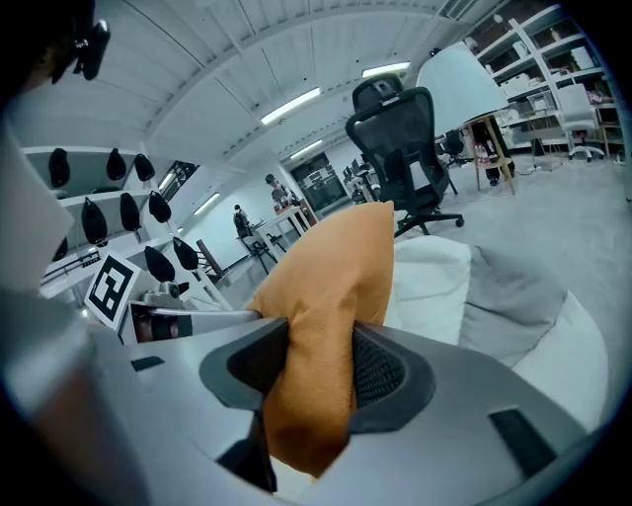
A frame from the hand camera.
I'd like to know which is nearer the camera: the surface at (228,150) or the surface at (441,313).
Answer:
The surface at (441,313), I think.
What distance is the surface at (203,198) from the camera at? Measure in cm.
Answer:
Its depth is about 409.9 cm.
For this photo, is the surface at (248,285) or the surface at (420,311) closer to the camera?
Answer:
Looks like the surface at (420,311).
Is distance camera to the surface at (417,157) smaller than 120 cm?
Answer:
yes
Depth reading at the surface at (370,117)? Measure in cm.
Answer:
Depth: 58.7 cm.
